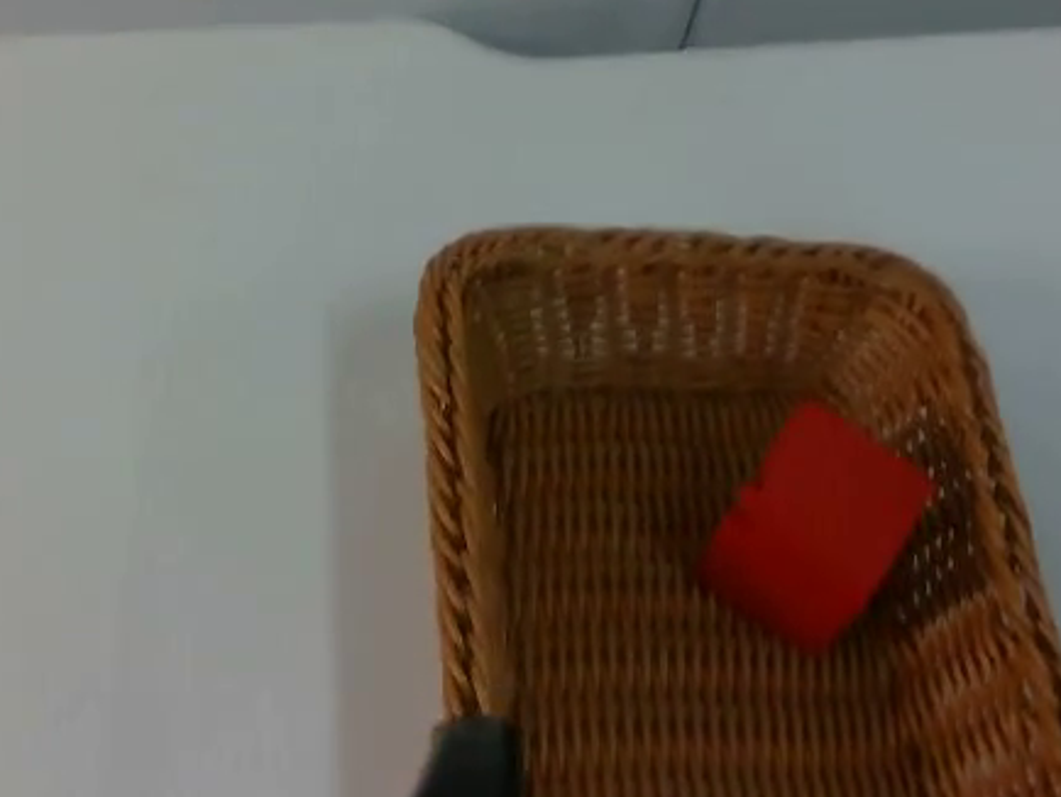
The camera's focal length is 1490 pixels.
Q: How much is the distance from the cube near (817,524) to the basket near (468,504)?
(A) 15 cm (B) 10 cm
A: (B) 10 cm
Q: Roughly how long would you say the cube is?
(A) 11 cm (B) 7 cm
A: (B) 7 cm
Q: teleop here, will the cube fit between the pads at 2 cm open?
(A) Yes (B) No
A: (B) No
